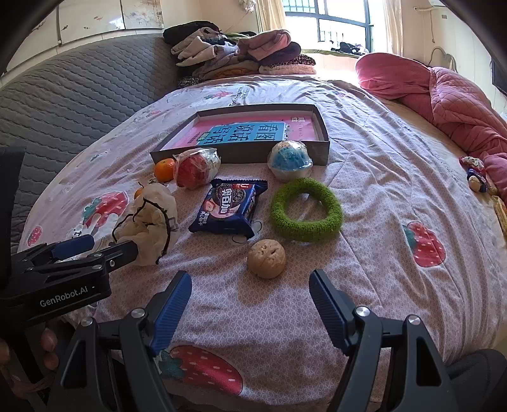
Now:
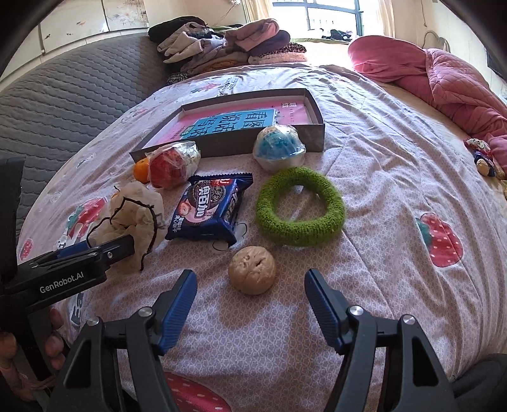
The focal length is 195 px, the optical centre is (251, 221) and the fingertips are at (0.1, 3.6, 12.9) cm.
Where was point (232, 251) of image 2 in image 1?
[250, 243]
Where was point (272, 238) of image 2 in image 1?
[283, 235]
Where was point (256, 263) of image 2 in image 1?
[272, 252]
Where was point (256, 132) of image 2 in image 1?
[271, 145]
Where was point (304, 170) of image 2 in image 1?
[310, 181]
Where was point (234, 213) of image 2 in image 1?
[251, 213]
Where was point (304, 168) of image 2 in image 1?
[310, 179]
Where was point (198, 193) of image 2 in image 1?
[221, 194]
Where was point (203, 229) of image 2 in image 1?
[227, 223]
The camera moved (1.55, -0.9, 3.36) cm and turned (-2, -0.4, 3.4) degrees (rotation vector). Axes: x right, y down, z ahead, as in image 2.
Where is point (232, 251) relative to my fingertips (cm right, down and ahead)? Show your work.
In image 1: (250, 243)
Lens distortion: small
Corrected for the turn = (250, 243) rotated by (2, 0.4, -3.4) degrees = (252, 236)
Parallax in x = 252 − 232 = 20 px
Pixels from centre = 252 − 251 = 1 px
Depth = (focal length × move right − pixels from centre × move ahead) ÷ parallax = (195 × 1.55 − 1 × 3.36) ÷ 20 = (302.25 − 3.36) ÷ 20 = 298.89 ÷ 20 = 14.9 cm
Right of the camera = (x − centre x) × depth ÷ focal length = (232 − 251) × 14.9 ÷ 195 = -1.5 cm
Down from the camera = (y − centre y) × depth ÷ focal length = (251 − 221) × 14.9 ÷ 195 = 2.3 cm
From the fingertips = (right, down, depth) − fingertips = (-1.5, 2.3, 14.9) − (0.1, 3.6, 12.9) = (-1.6, -1.3, 2.0) cm
Between the fingers? no
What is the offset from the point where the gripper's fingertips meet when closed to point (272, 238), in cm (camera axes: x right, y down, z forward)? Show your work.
In image 1: (283, 235)
Lens distortion: small
Corrected for the turn = (283, 235) rotated by (2, 0.4, -3.4) degrees = (285, 226)
Parallax in x = 285 − 272 = 13 px
Pixels from centre = 285 − 251 = 34 px
Depth = (focal length × move right − pixels from centre × move ahead) ÷ parallax = (195 × 1.55 − 34 × 3.36) ÷ 13 = (302.25 − 114.24) ÷ 13 = 188.01 ÷ 13 = 14.5 cm
Right of the camera = (x − centre x) × depth ÷ focal length = (272 − 251) × 14.5 ÷ 195 = 1.6 cm
Down from the camera = (y − centre y) × depth ÷ focal length = (238 − 221) × 14.5 ÷ 195 = 1.3 cm
From the fingertips = (right, down, depth) − fingertips = (1.6, 1.3, 14.5) − (0.1, 3.6, 12.9) = (1.5, -2.3, 1.6) cm
Between the fingers? no
